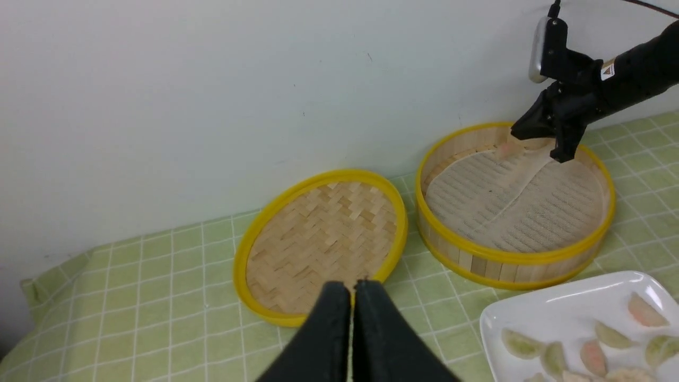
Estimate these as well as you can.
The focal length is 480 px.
Which one is farther, camera-wise: the surface at <98, 25> or the surface at <354, 204>?
surface at <354, 204>
does the camera sit more than 260 millimeters from the surface at <57, 149>
Yes or no?
yes
please estimate depth for the surface at <424, 85>
In mm, please.
672
